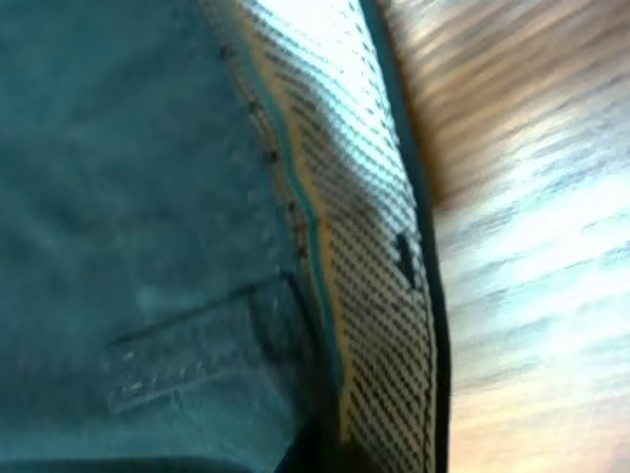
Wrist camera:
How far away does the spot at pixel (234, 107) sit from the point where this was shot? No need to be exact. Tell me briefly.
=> Close to 122 millimeters.
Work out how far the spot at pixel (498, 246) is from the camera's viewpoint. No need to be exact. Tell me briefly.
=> About 107 millimeters from the camera.
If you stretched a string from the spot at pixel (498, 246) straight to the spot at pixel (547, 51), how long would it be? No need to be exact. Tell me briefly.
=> About 37 millimeters, straight-line.
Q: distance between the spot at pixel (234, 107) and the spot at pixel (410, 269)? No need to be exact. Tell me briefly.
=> Roughly 51 millimeters.
